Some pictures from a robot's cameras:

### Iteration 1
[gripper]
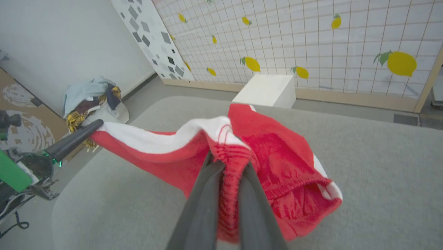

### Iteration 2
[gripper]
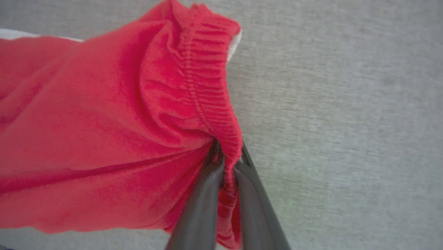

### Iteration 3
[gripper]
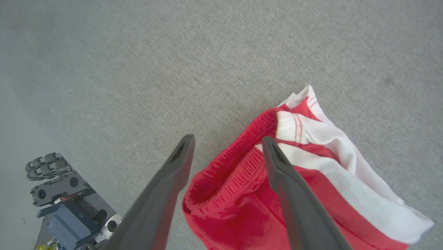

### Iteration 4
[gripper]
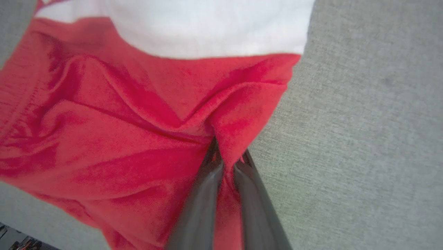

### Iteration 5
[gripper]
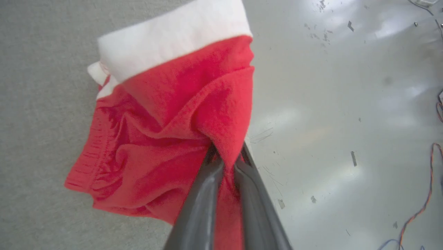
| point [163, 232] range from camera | 17 centimetres |
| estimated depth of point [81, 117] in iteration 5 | 14 centimetres |
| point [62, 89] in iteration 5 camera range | 14 centimetres |
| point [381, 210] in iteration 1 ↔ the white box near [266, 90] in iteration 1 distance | 66 centimetres |
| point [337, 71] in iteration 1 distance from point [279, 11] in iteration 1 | 33 centimetres |
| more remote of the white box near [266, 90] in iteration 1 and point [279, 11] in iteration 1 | The white box near [266, 90] in iteration 1 |
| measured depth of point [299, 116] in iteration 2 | 10 centimetres |
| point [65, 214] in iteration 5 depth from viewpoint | 13 centimetres |
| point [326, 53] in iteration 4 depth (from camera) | 10 centimetres |
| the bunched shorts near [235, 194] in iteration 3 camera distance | 13 centimetres |
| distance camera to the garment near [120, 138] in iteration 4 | 10 centimetres |
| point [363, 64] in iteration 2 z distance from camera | 9 centimetres |
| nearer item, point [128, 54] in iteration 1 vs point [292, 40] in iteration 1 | Point [292, 40] in iteration 1 |
